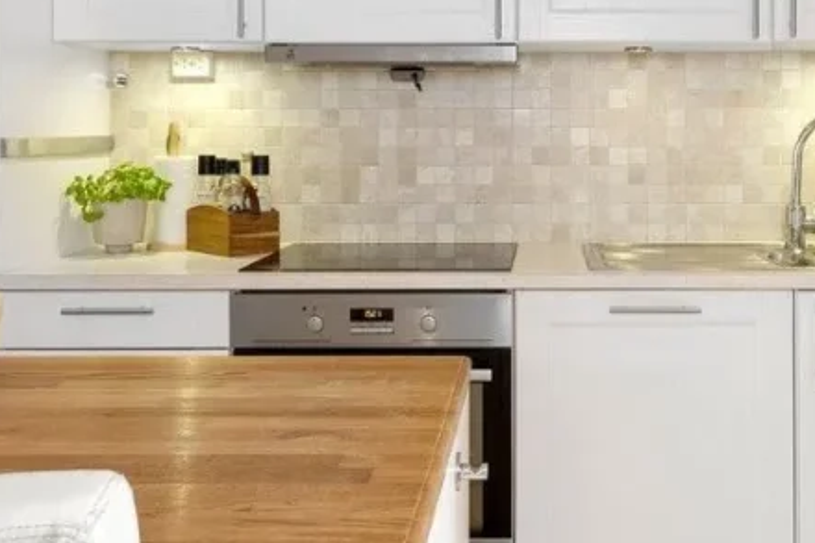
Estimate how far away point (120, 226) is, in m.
2.977
